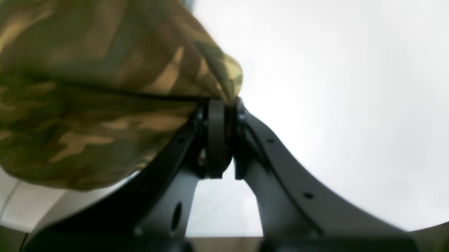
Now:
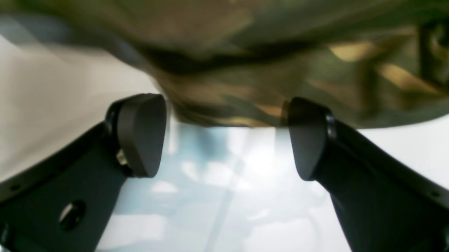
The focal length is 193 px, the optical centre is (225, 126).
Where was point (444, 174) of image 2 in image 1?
[339, 91]
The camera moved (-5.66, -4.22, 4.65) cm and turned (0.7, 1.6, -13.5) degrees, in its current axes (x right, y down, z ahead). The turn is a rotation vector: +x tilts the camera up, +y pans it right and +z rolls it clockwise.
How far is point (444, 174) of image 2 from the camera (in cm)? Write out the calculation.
Same point in image 1: (339, 91)
Lens distortion: too large to triangulate
Depth ≈ 14.4 cm
